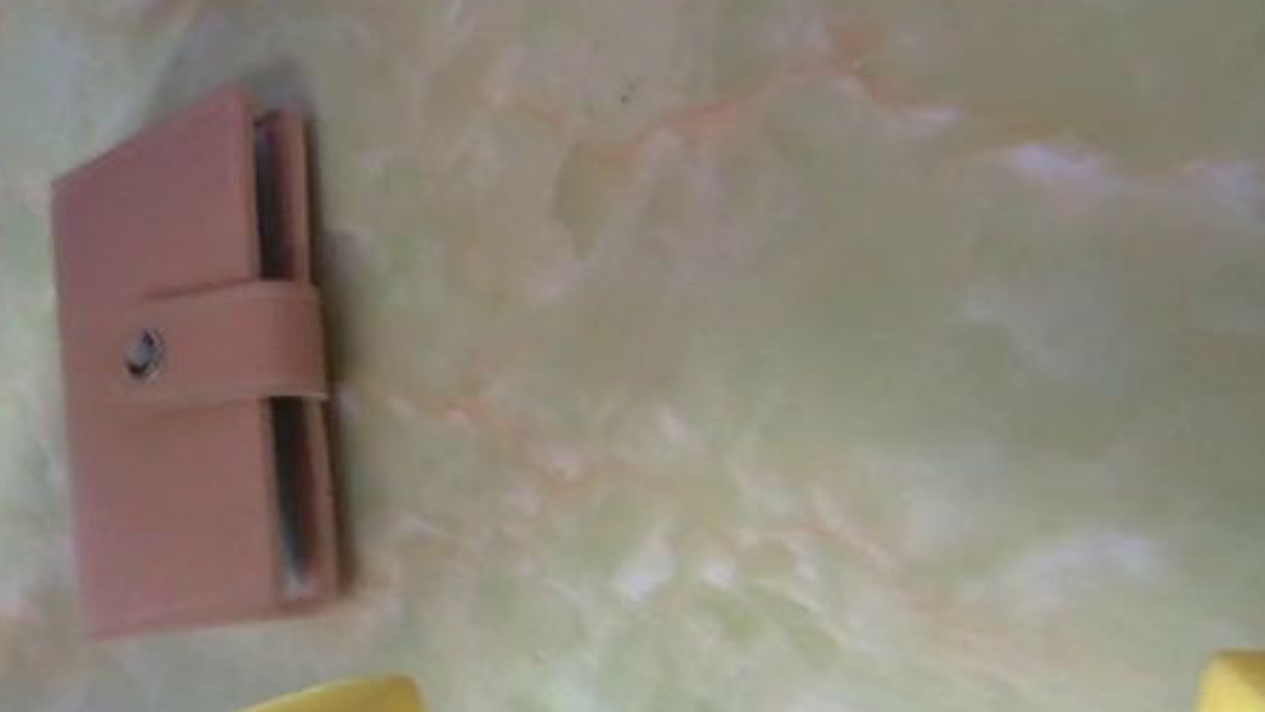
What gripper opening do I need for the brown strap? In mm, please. About 22 mm
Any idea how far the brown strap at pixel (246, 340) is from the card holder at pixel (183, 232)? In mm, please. About 33 mm
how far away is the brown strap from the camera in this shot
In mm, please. About 208 mm
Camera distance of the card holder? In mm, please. About 223 mm
